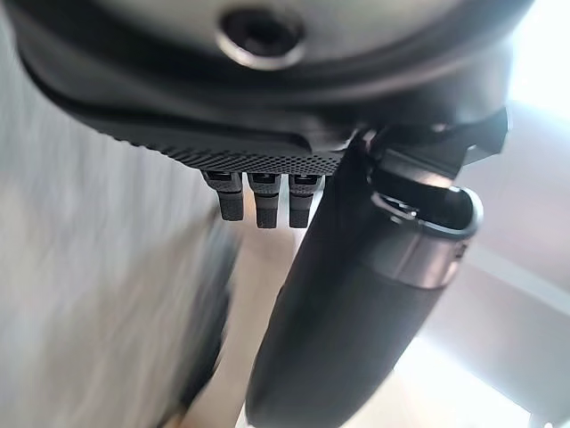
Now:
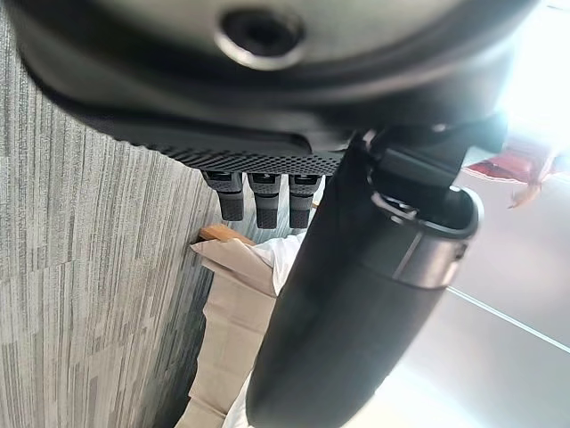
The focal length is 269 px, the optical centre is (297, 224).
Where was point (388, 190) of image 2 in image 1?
on the gripper
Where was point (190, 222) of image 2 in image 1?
hidden
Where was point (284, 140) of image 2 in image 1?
on the gripper
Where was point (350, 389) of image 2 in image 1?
on the gripper
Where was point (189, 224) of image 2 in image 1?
hidden
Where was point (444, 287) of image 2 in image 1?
on the gripper
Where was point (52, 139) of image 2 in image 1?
hidden
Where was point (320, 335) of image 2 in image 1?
on the gripper
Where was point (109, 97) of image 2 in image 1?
on the gripper
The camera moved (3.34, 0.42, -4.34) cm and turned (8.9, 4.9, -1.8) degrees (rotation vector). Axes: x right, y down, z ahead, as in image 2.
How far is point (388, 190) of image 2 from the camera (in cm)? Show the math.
In image 1: it moves with the camera, so can't triangulate
Depth by eye ≈ 6.4 cm
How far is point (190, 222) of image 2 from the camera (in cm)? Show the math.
In image 1: hidden, so can't triangulate
Depth by eye ≈ 126.0 cm
